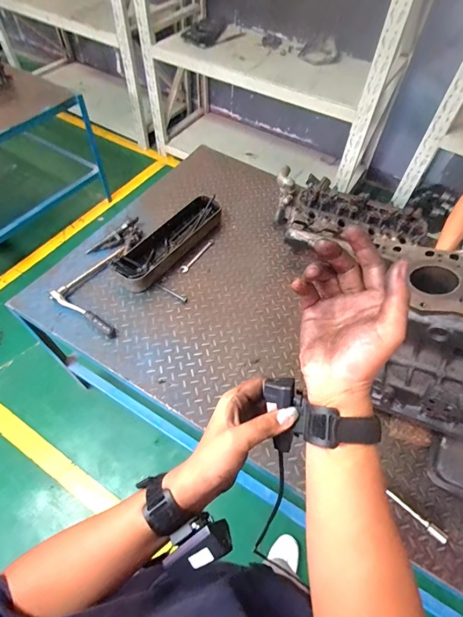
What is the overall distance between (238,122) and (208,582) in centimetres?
250.6

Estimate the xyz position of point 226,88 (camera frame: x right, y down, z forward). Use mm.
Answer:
(-32, -1377, 2155)

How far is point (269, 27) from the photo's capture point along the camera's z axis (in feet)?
5.609

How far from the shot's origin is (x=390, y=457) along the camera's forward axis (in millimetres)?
845

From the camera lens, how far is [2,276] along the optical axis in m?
1.797

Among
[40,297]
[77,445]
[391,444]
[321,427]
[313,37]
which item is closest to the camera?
[321,427]

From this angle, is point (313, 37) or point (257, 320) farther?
point (313, 37)

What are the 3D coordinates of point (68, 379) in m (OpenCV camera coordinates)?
(-0.744, 0.322, 1.575)

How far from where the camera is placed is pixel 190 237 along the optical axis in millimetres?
1184

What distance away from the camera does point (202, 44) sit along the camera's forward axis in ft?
5.829

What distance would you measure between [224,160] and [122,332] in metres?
0.850

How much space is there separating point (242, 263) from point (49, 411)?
3.648 ft

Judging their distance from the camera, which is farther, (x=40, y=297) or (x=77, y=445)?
(x=77, y=445)

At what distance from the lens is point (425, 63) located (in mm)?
1740

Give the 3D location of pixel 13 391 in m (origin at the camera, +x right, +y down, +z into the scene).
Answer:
(-0.960, 0.368, 1.521)

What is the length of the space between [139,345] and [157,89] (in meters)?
1.582

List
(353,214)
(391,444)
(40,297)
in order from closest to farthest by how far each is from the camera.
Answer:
(391,444), (40,297), (353,214)

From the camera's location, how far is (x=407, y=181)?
1.668 m

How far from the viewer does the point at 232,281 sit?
1.146m

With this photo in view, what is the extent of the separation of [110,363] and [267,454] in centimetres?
47.9

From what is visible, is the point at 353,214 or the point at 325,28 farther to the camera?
the point at 325,28

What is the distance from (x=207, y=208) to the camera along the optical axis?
3.963 ft

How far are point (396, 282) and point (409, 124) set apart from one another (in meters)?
2.159
